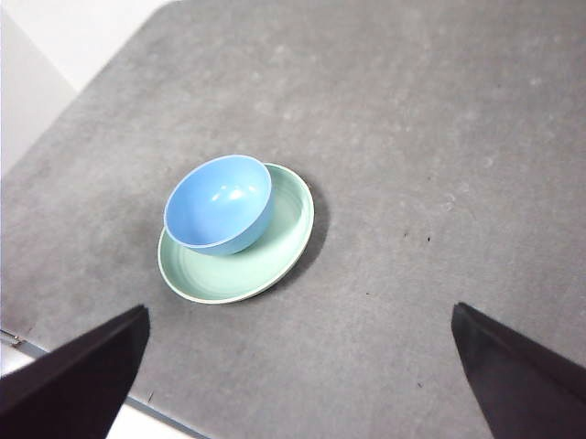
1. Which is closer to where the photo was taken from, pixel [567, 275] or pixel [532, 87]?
Pixel [567, 275] is closest.
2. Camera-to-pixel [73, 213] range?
It's roughly 63.8 cm from the lens.
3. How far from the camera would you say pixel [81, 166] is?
Close to 70.5 cm.
